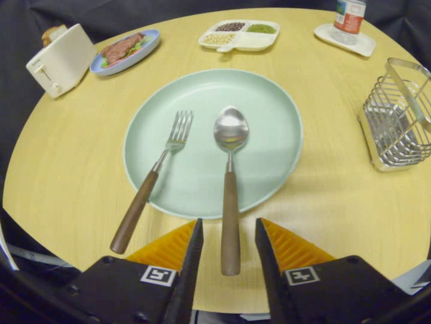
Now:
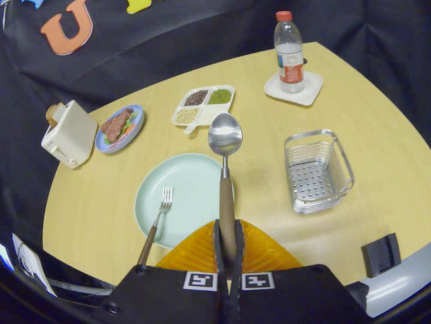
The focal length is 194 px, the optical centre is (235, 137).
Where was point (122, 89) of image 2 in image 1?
[136, 23]
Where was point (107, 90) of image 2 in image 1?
[118, 23]
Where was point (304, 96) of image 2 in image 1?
[360, 49]
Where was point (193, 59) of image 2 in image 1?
[224, 3]
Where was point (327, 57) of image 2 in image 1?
[372, 29]
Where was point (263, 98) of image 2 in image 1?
[314, 41]
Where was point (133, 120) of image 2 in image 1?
[145, 43]
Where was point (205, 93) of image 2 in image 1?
[242, 24]
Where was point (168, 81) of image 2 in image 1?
[193, 17]
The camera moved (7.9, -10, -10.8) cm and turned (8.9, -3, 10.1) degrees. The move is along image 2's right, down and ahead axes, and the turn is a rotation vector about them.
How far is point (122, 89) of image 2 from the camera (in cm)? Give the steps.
Same point in image 1: (136, 23)
Lens distortion: too large to triangulate
Depth by eye: about 80.4 cm
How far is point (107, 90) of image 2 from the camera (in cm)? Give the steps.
Same point in image 1: (118, 23)
Lens distortion: too large to triangulate
Depth by eye: about 78.1 cm
